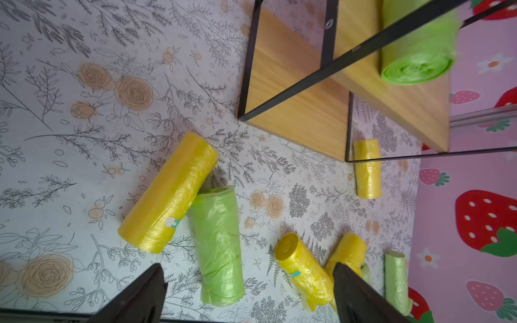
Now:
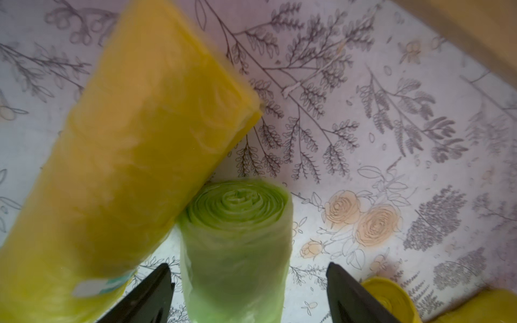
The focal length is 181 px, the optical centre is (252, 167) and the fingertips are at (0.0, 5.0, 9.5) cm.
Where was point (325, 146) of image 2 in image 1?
[242, 172]
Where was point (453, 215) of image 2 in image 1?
[304, 197]
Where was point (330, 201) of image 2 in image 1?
[251, 195]
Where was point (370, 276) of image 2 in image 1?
[282, 235]
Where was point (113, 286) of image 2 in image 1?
[174, 225]
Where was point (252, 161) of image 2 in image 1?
[216, 180]
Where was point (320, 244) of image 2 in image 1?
[252, 219]
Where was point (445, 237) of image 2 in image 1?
[307, 208]
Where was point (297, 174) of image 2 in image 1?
[234, 184]
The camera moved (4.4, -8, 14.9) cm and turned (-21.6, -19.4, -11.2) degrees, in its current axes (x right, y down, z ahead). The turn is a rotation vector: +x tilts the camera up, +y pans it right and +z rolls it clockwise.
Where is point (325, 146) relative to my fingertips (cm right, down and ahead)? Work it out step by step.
In image 1: (242, 172)
Lens distortion: small
Without the rotation = (242, 172) rotated by (21.6, 19.4, 11.2) degrees = (313, 104)
Parallax in y = 104 - 146 = -42 px
Pixels from centre = 104 - 167 = -63 px
Depth = (focal length * move down - pixels from centre * move ahead) / parallax = (181 * (-8) - (-63) * 14.9) / (-42) = (-1448 - (-938.7)) / (-42) = -509.3 / (-42) = 12.1 cm
Right of the camera = (x - centre x) * depth / focal length = (325 - 252) * 12.1 / 181 = 4.9 cm
Down from the camera = (y - centre y) * depth / focal length = (146 - 167) * 12.1 / 181 = -1.4 cm
From the fingertips = (right, down, depth) - fingertips = (4.9, -1.4, 12.1) - (0.0, 5.0, 9.5) = (4.9, -6.4, 2.6) cm
Would the fingertips close on that exact spot? no
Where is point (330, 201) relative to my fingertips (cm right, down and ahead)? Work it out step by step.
In image 1: (251, 195)
Lens distortion: small
Without the rotation = (251, 195) rotated by (21.6, 19.4, 11.2) degrees = (317, 131)
Parallax in y = 131 - 201 = -70 px
Pixels from centre = 131 - 167 = -36 px
Depth = (focal length * move down - pixels from centre * move ahead) / parallax = (181 * (-8) - (-36) * 14.9) / (-70) = (-1448 - (-536.4)) / (-70) = -911.6 / (-70) = 13.0 cm
Right of the camera: about 5.7 cm
Down from the camera: about 2.3 cm
From the fingertips = (right, down, depth) - fingertips = (5.7, 2.3, 13.0) - (0.0, 5.0, 9.5) = (5.7, -2.7, 3.5) cm
Would the fingertips close on that exact spot? no
